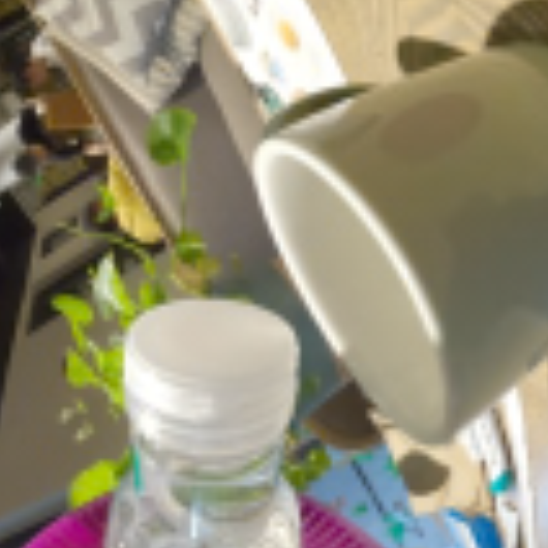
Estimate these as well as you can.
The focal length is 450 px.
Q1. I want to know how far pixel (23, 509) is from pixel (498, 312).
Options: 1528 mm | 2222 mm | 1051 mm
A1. 2222 mm

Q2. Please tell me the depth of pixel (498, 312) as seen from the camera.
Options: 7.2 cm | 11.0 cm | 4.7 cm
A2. 7.2 cm

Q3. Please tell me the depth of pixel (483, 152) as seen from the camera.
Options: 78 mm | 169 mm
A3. 78 mm

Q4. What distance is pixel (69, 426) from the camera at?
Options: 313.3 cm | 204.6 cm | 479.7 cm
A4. 204.6 cm

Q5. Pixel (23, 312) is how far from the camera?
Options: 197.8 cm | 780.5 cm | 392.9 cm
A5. 392.9 cm

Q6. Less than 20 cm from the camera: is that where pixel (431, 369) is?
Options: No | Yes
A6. Yes

